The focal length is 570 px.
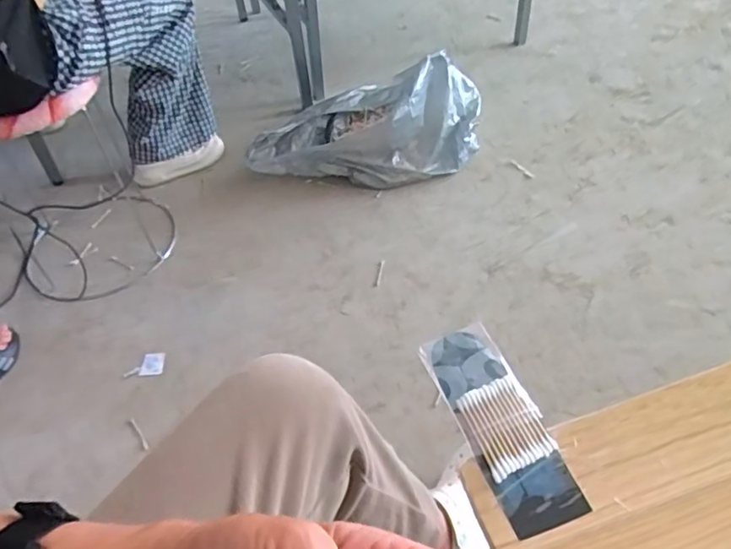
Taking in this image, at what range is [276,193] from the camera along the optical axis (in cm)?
144.6

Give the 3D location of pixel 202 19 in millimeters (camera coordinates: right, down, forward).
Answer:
(-599, -936, 2090)

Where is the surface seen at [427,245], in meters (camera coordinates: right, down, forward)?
(0.142, -0.067, 1.303)

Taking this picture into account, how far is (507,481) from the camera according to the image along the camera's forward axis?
1.405ft

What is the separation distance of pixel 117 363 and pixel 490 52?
57.56 inches

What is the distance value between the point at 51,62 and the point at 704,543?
3.596 feet

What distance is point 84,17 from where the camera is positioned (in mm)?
1012

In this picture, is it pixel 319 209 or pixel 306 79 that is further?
pixel 306 79

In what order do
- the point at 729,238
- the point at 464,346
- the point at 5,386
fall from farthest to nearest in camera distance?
the point at 729,238 → the point at 5,386 → the point at 464,346

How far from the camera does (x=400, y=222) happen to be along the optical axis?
4.489 ft

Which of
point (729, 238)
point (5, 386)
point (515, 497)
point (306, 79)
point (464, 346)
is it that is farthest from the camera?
point (306, 79)

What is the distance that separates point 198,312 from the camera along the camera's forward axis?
4.033 feet

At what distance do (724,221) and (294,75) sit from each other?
3.968 ft

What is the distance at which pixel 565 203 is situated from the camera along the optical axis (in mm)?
1378

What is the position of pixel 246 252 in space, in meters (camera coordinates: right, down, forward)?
(-0.282, -0.051, 1.349)

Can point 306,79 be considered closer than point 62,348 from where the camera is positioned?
No

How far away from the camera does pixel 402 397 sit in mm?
1052

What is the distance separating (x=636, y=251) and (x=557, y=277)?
0.191 m

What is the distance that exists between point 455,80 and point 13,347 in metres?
1.154

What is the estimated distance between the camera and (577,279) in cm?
122.0

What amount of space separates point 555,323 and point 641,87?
92.6 cm

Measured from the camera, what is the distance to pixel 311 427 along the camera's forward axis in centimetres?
48.6

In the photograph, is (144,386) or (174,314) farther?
(174,314)
